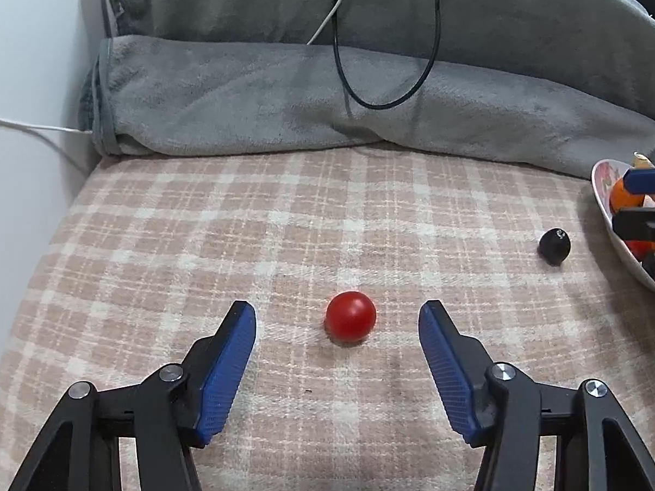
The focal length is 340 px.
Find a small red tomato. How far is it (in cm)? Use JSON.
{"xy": [351, 316], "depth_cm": 15.6}
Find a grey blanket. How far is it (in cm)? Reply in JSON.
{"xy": [341, 101], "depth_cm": 24.8}
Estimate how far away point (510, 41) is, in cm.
24.5
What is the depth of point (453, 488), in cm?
11.1
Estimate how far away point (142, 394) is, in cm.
6.2
